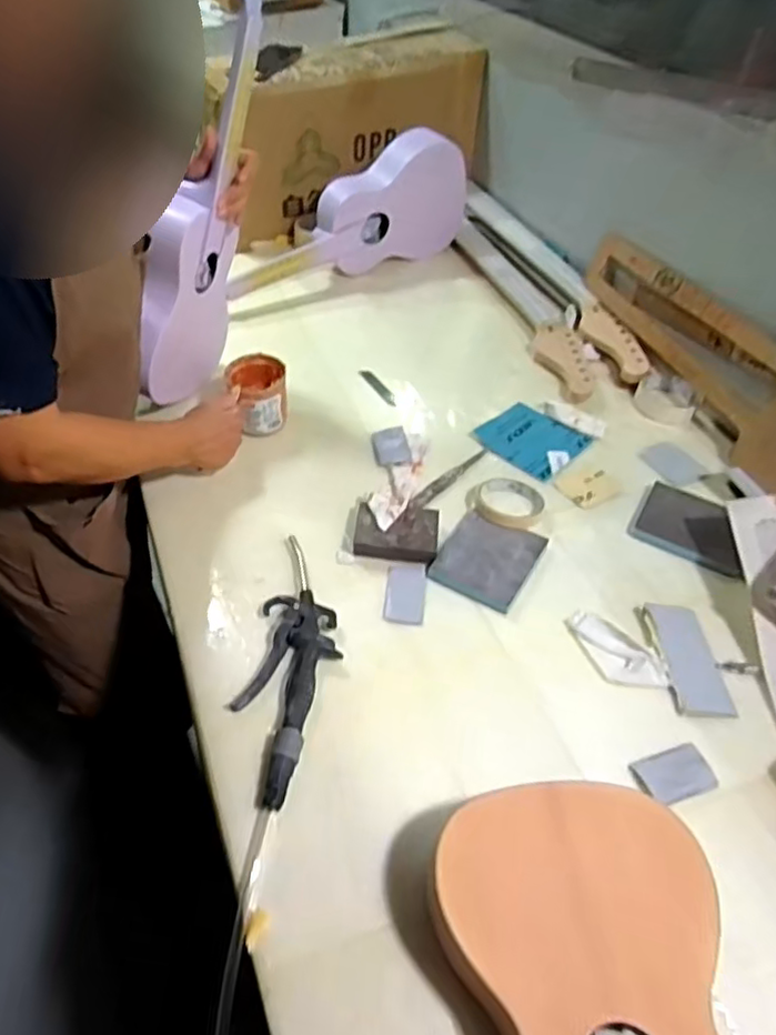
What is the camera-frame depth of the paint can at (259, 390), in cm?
97.0
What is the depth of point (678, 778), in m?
0.62
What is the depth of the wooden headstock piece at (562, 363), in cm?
104.0
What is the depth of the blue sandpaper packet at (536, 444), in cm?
95.0
